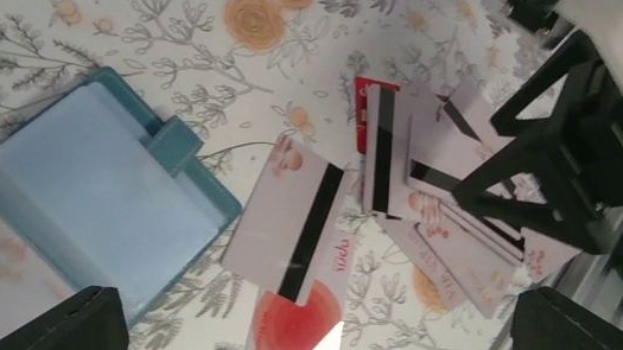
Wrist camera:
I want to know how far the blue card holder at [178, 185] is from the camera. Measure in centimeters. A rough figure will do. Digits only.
25
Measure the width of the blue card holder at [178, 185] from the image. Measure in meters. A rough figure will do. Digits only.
0.10
